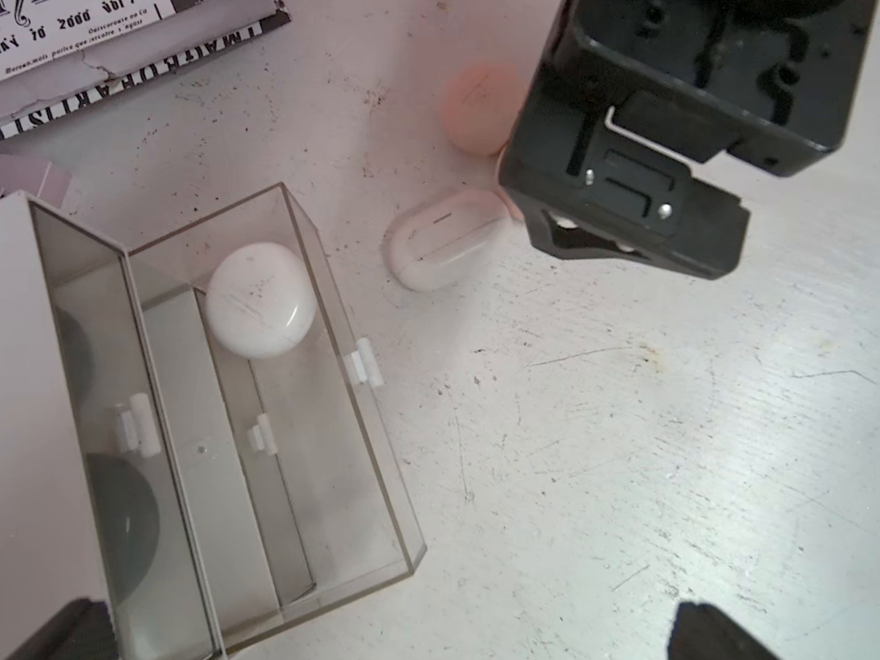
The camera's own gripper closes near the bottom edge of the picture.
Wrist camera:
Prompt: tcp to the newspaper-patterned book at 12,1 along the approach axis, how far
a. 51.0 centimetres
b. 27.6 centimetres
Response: b

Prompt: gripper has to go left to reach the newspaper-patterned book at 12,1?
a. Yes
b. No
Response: a

